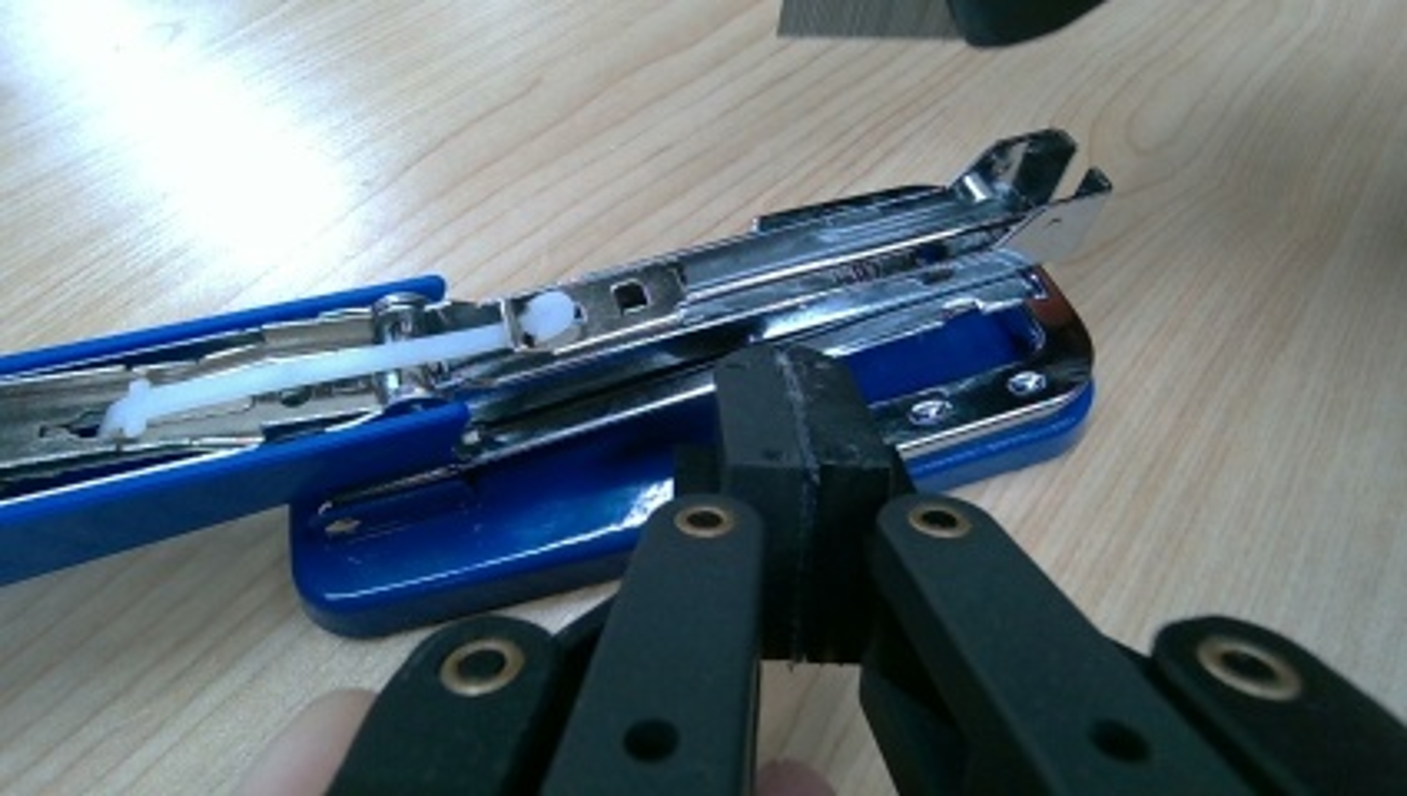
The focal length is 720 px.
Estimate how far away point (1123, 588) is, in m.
0.114
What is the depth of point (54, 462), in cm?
8.3
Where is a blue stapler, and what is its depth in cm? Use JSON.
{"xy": [456, 429], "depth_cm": 9.2}
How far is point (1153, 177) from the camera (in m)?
0.170
